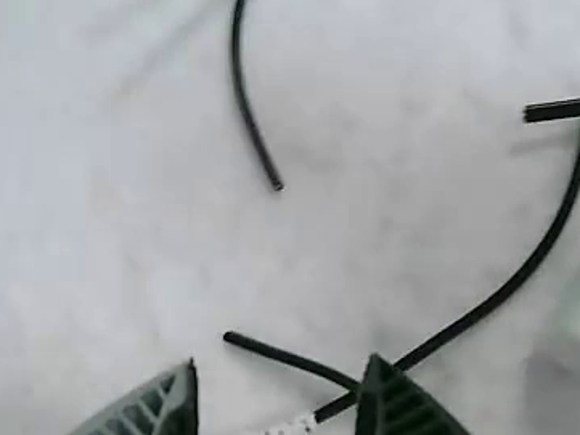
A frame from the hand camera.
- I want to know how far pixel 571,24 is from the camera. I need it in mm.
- 231 mm
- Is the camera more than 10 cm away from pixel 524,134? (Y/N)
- Y
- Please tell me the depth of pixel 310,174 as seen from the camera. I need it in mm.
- 234 mm
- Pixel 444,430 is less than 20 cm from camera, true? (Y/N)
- Y
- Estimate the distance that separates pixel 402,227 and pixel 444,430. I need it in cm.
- 11.8 cm
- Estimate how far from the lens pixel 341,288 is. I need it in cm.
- 22.0 cm
